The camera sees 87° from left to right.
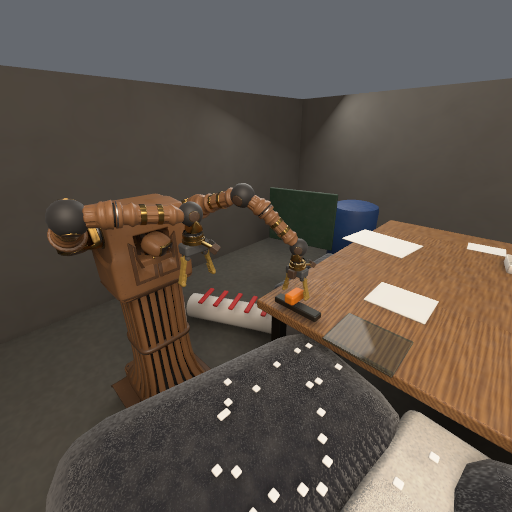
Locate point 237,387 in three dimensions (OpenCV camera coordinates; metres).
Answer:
(-0.061, 0.435, 0.886)

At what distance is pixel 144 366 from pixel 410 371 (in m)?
1.112

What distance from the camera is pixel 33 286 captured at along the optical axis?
204.9 centimetres

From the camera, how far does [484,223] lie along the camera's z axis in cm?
266.7

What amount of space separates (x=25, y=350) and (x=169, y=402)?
1793 mm

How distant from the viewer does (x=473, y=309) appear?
3.892 feet

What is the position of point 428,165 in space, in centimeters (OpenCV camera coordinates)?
(183.0, -96.0, 284.3)

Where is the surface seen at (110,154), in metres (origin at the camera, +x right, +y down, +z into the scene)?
(-1.174, -0.819, 2.162)

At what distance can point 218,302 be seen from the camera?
2.068 meters

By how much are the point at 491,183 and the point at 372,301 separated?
7.602ft

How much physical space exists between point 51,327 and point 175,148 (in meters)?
1.866

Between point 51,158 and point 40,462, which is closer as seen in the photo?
point 40,462

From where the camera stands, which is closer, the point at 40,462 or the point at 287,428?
the point at 287,428

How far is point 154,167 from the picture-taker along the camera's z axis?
96.27 inches

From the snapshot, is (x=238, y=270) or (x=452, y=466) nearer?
(x=452, y=466)

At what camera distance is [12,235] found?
1875 millimetres

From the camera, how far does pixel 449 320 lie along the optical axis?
112.0cm

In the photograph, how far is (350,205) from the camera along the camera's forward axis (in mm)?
2747

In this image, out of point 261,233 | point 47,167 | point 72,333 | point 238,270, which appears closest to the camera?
point 47,167

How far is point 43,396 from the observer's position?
5.266ft

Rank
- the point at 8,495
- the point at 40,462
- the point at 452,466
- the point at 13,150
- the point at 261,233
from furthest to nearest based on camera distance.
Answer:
the point at 261,233 → the point at 13,150 → the point at 40,462 → the point at 8,495 → the point at 452,466

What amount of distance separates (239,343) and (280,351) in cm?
101.7

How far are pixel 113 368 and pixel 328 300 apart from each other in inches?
58.96
